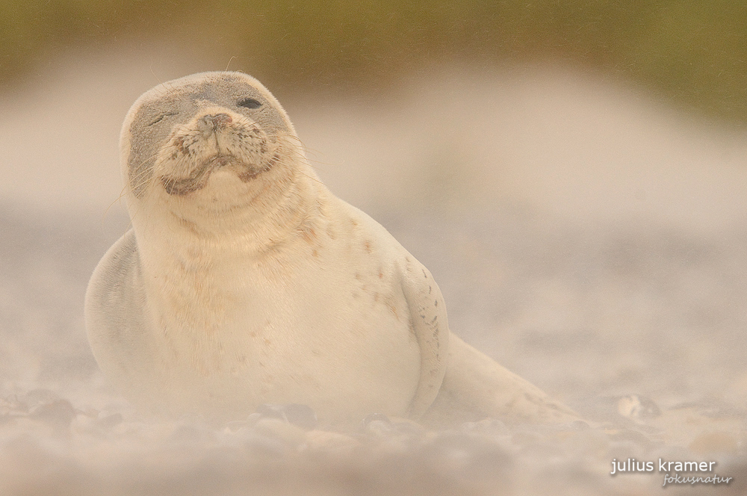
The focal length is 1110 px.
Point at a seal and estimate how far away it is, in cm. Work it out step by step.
Position in the image: (272, 281)
Opposite edges: (122, 176), (567, 419)
Span in pixels = sqrt((567 - 122)^2 + (419 - 176)^2) = 507 px
Actual span: about 58.0 cm
Distance = focal length * actual span / span in pixels = 1110 * 58.0 / 507 = 127.0 cm
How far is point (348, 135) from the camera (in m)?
1.630
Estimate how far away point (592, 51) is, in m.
1.588
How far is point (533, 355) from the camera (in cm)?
155.3
